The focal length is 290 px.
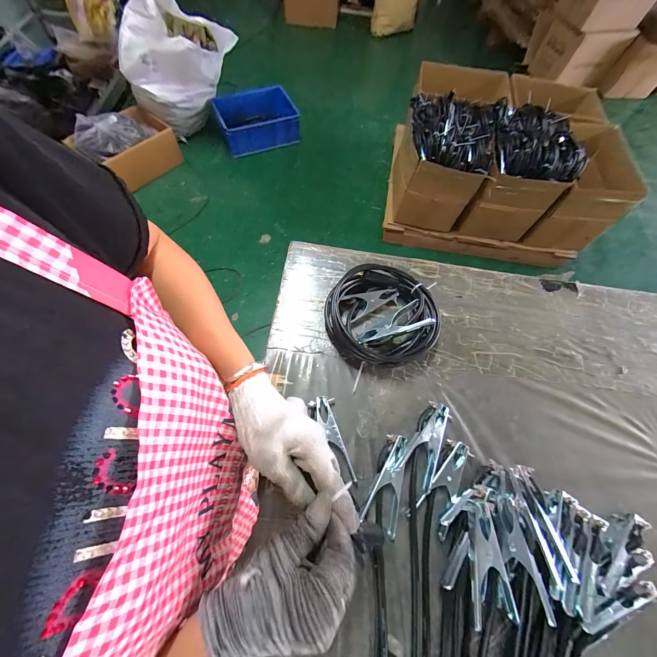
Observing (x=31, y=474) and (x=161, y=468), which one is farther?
(x=161, y=468)

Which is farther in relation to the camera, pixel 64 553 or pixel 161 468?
pixel 161 468

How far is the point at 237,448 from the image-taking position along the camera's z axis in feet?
0.91

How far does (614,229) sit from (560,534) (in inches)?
70.40

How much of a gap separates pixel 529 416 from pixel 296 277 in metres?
0.49

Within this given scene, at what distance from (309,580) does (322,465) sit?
0.08m

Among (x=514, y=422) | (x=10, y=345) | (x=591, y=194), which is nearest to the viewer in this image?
(x=10, y=345)

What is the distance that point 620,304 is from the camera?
1.958ft

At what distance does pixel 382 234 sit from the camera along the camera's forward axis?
5.065 ft

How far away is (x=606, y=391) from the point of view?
0.53 metres

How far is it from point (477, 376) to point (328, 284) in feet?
1.07

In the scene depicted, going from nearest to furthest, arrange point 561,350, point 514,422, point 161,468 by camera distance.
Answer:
point 161,468 < point 514,422 < point 561,350

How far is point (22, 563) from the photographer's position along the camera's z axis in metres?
0.13

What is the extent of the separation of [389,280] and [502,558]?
1.449 ft

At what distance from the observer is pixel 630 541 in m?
0.40

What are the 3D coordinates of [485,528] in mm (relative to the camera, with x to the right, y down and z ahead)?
(209, 265, 384)

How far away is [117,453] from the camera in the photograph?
16.8cm

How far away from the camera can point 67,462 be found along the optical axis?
0.491 feet

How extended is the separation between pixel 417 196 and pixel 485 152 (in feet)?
0.95

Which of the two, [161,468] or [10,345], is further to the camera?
[161,468]

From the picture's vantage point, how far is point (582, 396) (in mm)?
518

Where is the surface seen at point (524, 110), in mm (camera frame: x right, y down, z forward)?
(760, -844, 1122)

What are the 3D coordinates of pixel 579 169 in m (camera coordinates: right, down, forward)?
(0.938, -0.594, 1.081)
